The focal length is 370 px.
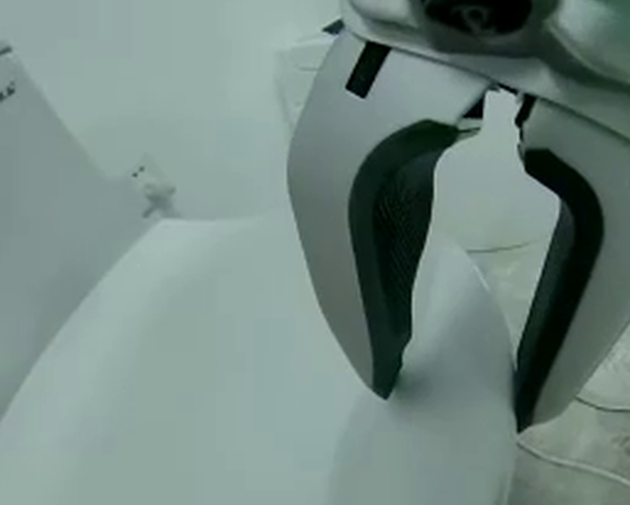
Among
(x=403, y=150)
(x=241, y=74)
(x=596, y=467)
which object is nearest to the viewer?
(x=403, y=150)

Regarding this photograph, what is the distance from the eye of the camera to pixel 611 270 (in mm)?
87

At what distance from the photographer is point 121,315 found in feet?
1.066

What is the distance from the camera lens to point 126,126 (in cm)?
66.4

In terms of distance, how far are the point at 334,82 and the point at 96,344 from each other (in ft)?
0.970

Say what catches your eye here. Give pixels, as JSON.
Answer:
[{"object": "white lid", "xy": [180, 440]}]

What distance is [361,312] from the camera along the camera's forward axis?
12.7cm

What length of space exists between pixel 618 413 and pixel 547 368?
540mm

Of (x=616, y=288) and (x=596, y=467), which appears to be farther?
(x=596, y=467)

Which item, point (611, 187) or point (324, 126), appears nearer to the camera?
point (611, 187)

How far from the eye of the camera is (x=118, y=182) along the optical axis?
656 millimetres

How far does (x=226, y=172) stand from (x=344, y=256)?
2.392ft

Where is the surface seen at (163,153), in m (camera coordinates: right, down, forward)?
(-0.273, -0.186, 0.713)

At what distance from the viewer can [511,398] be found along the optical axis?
0.105 meters

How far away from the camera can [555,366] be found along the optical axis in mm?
96

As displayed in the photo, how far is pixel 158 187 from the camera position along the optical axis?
0.708 m

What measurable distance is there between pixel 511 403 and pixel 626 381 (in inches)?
20.11

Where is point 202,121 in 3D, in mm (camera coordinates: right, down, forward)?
(-219, -258, 770)
